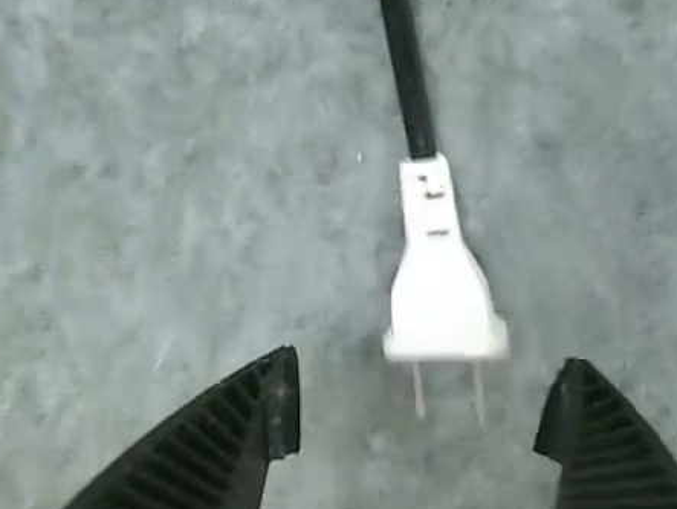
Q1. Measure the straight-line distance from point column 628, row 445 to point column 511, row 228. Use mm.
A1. ~58 mm

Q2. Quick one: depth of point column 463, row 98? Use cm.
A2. ~13.8 cm

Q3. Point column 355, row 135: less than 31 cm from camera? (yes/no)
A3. yes

